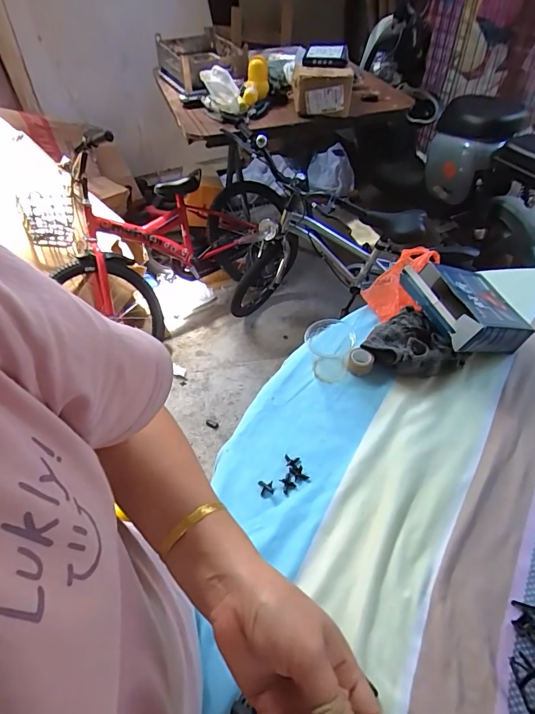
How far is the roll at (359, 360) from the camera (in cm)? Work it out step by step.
Endpoints: (360, 347), (360, 376)
Real size ~ 4.3 cm
Apparent size = 376 - 347 = 29 px
Focal length ~ 410 px
Distance from the camera = focal length * real size / apparent size = 410 * 4.3 / 29 = 60.8 cm
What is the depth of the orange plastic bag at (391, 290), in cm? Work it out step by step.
Endpoints: (375, 314), (438, 252)
Real size ~ 15.3 cm
Apparent size = sqrt((438 - 375)**2 + (314 - 252)**2) = 88 px
Distance from the camera = focal length * real size / apparent size = 410 * 15.3 / 88 = 71.3 cm
